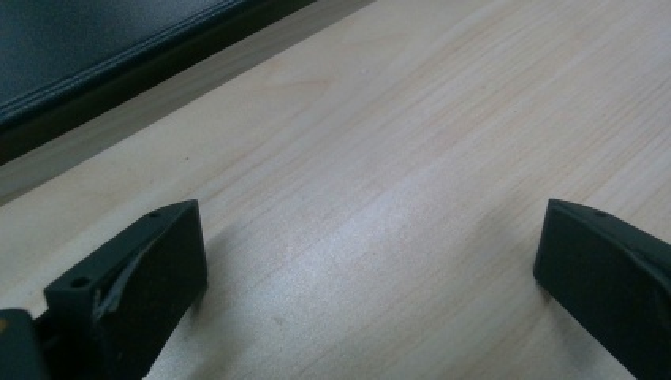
| point (629, 233) depth | 2.8 inches |
| point (450, 238) depth estimate | 4.6 inches |
| depth reading for point (379, 19) | 6.3 inches |
| point (72, 198) z distance from camera | 4.3 inches |
| camera range to point (8, 250) | 3.9 inches |
| point (152, 72) depth value | 5.7 inches |
| spatial distance point (379, 19) to point (152, 72) | 4.1 inches |
| point (40, 282) camera distance | 3.8 inches |
